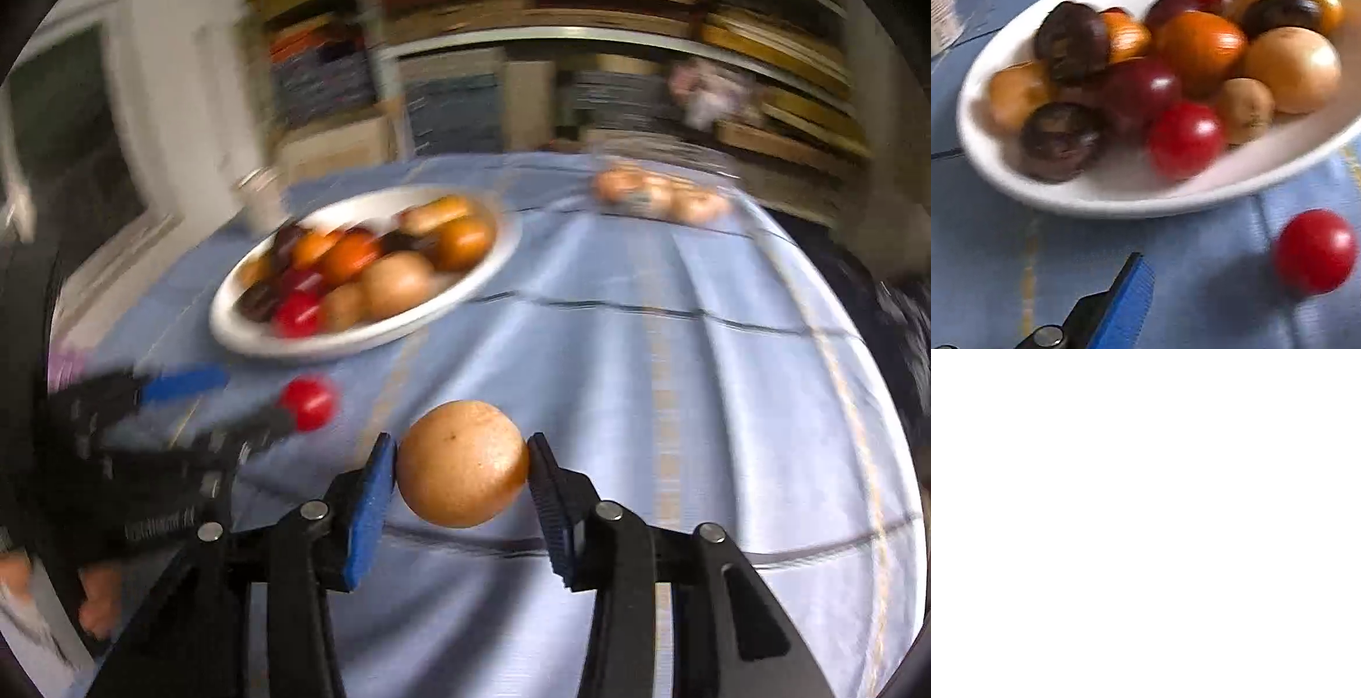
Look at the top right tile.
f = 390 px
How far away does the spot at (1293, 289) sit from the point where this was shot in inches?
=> It's roughly 5.5 inches from the lens.
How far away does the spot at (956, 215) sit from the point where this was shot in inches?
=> It's roughly 8.1 inches from the lens.
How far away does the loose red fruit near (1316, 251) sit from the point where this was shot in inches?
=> It's roughly 4.7 inches from the lens.
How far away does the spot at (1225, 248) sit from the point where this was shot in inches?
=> It's roughly 6.2 inches from the lens.
